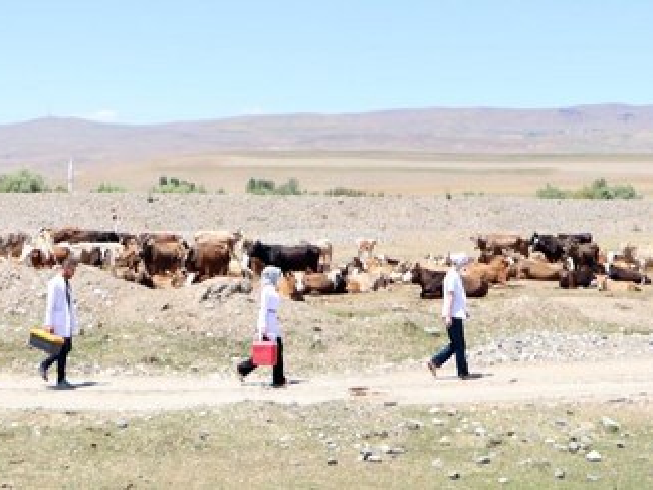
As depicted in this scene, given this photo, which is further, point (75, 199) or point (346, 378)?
point (75, 199)

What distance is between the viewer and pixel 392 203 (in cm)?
7005

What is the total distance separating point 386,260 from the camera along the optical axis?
4404 centimetres

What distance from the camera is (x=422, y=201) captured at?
232 feet

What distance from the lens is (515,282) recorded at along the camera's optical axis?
39.9 meters

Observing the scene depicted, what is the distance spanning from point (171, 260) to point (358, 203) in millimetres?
32434

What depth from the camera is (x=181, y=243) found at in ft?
130

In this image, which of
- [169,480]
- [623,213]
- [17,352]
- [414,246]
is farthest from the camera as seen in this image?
[623,213]

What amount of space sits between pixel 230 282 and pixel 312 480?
11117 mm

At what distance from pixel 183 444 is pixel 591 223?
50.8 meters

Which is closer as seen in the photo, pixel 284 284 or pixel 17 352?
pixel 17 352

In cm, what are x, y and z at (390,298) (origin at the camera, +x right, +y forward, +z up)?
(140, 3483, -116)

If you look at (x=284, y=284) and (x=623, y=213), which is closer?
(x=284, y=284)

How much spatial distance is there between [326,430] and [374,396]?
221cm

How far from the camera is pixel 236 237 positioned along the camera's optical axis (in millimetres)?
44434

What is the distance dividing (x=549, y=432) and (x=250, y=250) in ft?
73.2

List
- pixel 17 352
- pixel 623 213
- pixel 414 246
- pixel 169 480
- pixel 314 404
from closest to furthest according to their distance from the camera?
pixel 169 480, pixel 314 404, pixel 17 352, pixel 414 246, pixel 623 213

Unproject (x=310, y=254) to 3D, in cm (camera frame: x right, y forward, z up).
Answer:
(-40, 3986, -23)

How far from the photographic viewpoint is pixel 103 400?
66.6 feet

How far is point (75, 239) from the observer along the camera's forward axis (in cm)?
4773

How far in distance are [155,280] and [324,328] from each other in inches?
427

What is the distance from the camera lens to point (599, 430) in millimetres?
18234

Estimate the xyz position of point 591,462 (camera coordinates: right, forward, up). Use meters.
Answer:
(2.80, 16.97, -2.30)
